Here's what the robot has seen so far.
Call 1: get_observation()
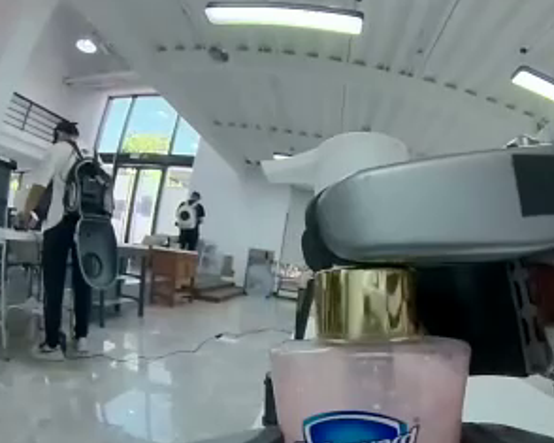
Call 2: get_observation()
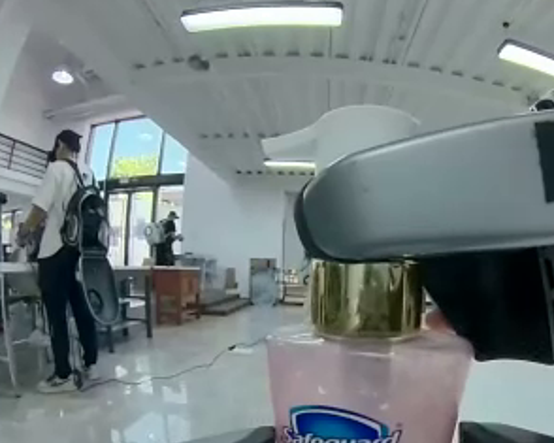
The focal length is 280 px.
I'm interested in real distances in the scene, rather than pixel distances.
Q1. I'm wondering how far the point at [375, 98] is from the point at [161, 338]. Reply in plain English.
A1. The Euclidean distance from the point at [161, 338] to the point at [375, 98] measures 3.56 m.

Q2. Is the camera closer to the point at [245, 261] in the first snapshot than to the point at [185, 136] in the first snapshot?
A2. Yes.

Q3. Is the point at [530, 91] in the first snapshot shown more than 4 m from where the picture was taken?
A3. No.

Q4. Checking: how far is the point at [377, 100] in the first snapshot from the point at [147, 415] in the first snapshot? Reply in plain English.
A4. A straight line from the point at [377, 100] in the first snapshot to the point at [147, 415] in the first snapshot would be 3.53 m long.

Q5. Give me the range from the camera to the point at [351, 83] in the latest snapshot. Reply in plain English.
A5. The point at [351, 83] in the latest snapshot has a depth from the camera of 3.05 m.

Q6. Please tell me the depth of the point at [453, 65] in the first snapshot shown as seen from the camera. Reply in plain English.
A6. Relative to the camera, the point at [453, 65] in the first snapshot shown sits at a depth of 2.18 m.

